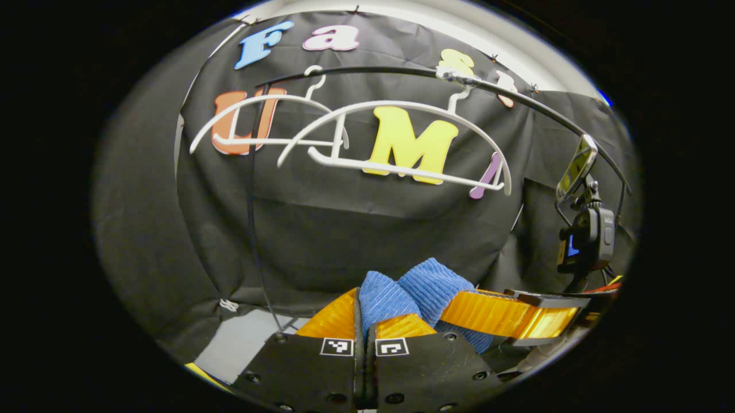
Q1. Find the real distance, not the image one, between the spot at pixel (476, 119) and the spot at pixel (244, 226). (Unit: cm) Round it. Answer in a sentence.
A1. The 3D distance between the spot at pixel (476, 119) and the spot at pixel (244, 226) comes to 106 centimeters.

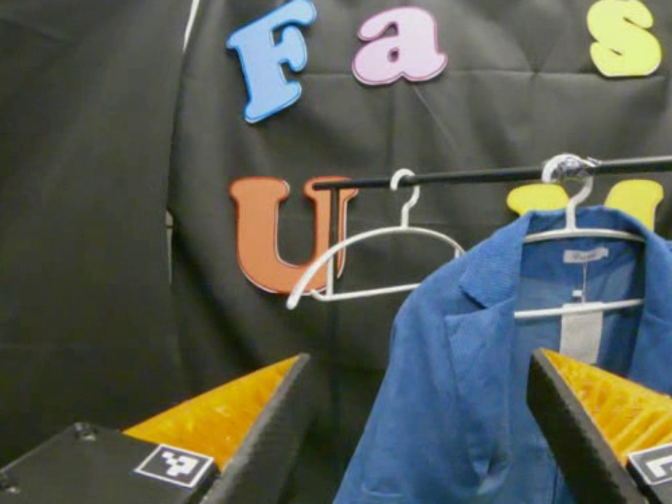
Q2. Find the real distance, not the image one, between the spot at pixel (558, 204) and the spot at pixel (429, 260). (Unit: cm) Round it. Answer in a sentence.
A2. The 3D distance between the spot at pixel (558, 204) and the spot at pixel (429, 260) comes to 28 centimeters.

